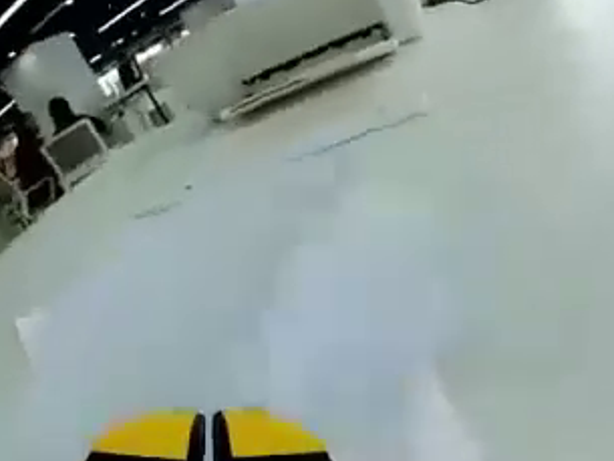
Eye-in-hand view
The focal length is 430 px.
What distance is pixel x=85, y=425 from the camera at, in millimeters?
161 millimeters
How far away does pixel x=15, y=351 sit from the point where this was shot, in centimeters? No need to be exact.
26 centimeters
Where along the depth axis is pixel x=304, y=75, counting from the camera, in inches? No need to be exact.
21 inches
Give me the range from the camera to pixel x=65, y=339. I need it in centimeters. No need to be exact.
24 centimeters
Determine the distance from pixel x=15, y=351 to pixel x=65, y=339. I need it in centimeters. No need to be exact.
7 centimeters
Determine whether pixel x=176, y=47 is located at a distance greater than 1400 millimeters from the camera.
no
